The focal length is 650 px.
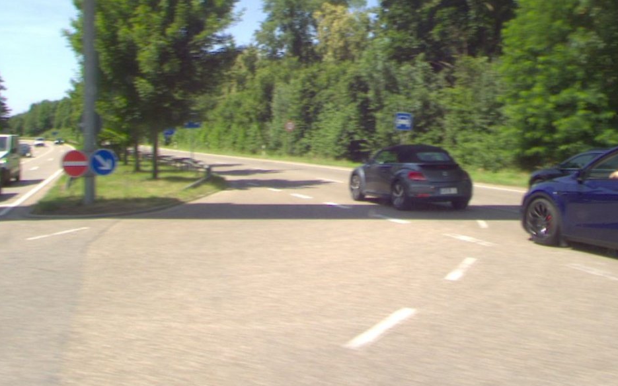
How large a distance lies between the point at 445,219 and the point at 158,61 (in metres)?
12.3

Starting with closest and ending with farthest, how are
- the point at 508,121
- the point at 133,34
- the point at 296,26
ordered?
the point at 133,34 < the point at 508,121 < the point at 296,26

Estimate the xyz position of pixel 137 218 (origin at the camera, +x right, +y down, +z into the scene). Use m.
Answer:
(-3.36, 0.47, 12.96)

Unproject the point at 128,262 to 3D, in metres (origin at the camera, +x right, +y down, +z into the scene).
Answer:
(-2.23, 0.82, 8.19)

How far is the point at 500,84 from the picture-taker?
28.6 metres

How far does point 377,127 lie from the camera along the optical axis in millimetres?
36729

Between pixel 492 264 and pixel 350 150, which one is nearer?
pixel 492 264

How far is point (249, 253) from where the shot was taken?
8.94 m

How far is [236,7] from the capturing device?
78.1 feet

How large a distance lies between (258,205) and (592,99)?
1451 centimetres

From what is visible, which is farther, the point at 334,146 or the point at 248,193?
the point at 334,146

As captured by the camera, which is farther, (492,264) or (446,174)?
(446,174)

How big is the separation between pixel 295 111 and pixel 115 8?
28.9 meters

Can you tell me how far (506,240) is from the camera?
1046 centimetres

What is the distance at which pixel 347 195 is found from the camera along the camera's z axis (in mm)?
19372

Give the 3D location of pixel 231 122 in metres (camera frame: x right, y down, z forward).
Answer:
(-8.96, -7.93, 75.53)

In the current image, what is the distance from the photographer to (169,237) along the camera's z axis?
10.4 metres

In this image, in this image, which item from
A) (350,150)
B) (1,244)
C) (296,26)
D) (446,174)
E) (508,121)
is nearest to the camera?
(1,244)

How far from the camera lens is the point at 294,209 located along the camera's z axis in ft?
49.7

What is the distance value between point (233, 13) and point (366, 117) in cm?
1670

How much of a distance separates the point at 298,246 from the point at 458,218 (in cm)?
511

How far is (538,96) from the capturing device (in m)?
25.0

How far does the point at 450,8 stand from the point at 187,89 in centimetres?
1550
